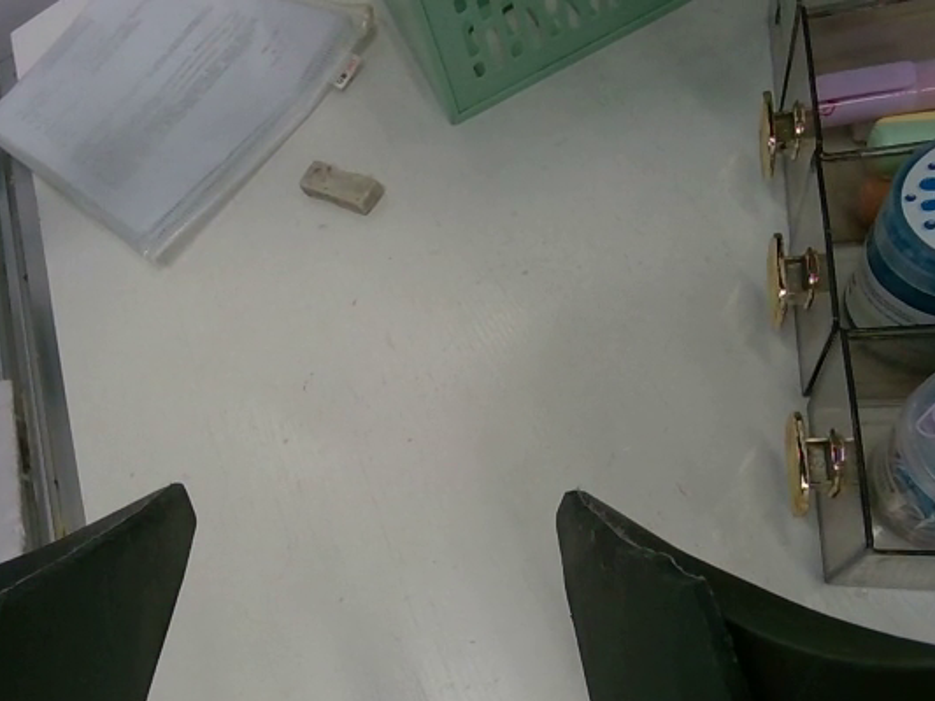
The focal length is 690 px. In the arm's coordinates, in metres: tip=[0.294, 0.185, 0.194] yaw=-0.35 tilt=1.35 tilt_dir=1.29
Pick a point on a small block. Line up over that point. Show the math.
Small block: at (342, 186)
Spot straight below the gripper: (509, 637)
Offset right in the image ≈ -0.085 m
Offset up in the image ≈ 0.273 m
Image right, in the arm's axes = (cos(yaw), sin(yaw)) = (cos(-0.35), sin(-0.35)) = (0.939, -0.343)
Image up, in the arm's axes = (-sin(yaw), cos(yaw)) = (0.343, 0.939)
Move = offset right × image right + offset up × image up = -0.085 × (0.939, -0.343) + 0.273 × (0.343, 0.939) = (0.014, 0.286) m
Target = tip + move = (0.294, 0.185) + (0.014, 0.286) = (0.308, 0.471) m
Distance to move = √(0.014² + 0.286²) = 0.286 m
Already lined up (within 0.02 m)? 0.286 ≥ 0.02, so no
